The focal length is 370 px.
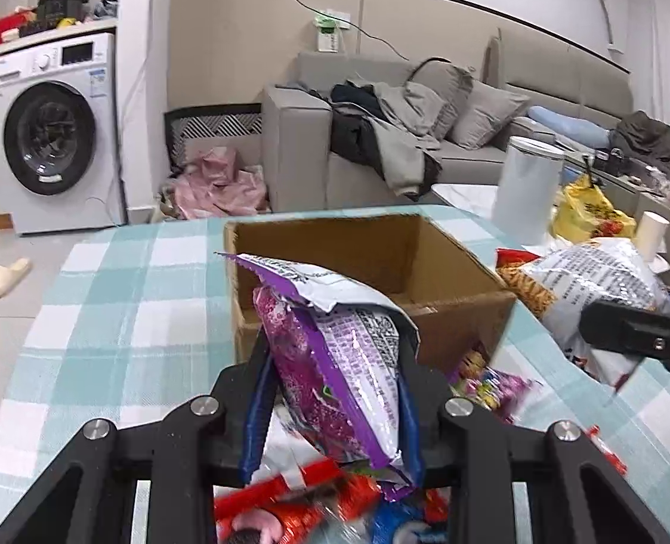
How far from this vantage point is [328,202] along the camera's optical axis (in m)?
1.421

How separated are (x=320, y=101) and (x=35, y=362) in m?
1.312

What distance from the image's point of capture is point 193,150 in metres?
1.830

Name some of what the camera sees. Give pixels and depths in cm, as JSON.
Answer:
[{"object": "purple snack bag", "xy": [337, 363], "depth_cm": 8.7}, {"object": "worktop", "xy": [104, 297], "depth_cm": 36.9}, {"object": "cardboard box", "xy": [373, 262], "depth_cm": 37.9}]

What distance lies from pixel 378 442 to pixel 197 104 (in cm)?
206.0

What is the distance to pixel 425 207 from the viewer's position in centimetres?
66.0

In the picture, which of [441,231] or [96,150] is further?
[96,150]

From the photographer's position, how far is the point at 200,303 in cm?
38.4

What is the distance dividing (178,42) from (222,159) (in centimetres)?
70.7

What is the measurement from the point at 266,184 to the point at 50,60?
1145mm

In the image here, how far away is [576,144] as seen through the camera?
1.582 metres

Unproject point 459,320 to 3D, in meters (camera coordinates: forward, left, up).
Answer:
(0.239, -0.084, -0.034)

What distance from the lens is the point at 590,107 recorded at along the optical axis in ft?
7.225

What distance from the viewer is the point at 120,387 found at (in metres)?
0.271

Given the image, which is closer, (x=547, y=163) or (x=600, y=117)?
(x=547, y=163)

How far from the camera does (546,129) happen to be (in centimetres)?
170.2

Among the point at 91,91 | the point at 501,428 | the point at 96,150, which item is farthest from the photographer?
the point at 96,150

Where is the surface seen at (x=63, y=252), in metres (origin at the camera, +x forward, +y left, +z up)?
(1.230, 1.135, 0.057)
